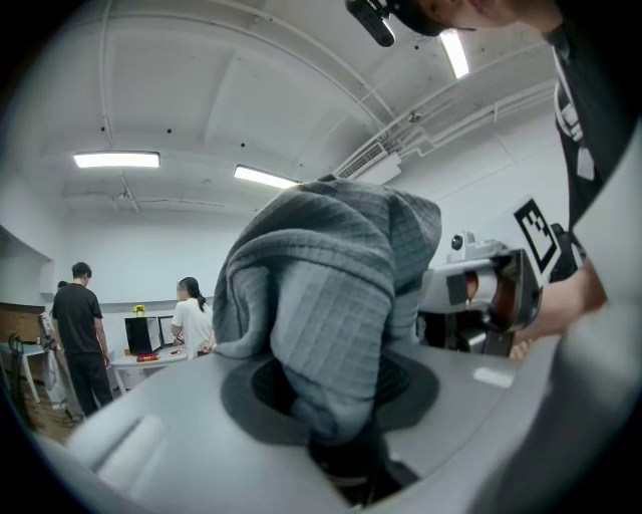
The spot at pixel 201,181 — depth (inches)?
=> That's 79.0 inches.
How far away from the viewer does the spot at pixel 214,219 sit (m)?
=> Around 2.549 meters.
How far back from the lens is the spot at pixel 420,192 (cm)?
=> It's about 226.6 centimeters away.
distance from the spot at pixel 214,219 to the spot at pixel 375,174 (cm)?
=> 307.7 centimeters or so.
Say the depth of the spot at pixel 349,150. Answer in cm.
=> It's about 235.9 centimeters away.
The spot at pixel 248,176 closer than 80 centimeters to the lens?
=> no
